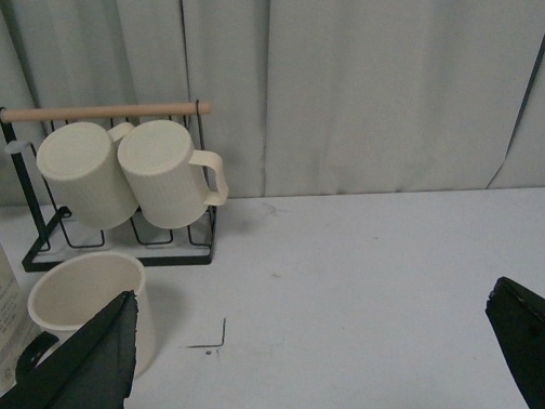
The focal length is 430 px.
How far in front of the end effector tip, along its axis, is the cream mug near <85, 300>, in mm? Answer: About 219 millimetres.
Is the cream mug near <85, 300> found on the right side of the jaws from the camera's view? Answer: No.
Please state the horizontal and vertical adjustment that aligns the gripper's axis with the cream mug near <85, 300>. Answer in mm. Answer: Left by 169 millimetres and down by 211 millimetres.
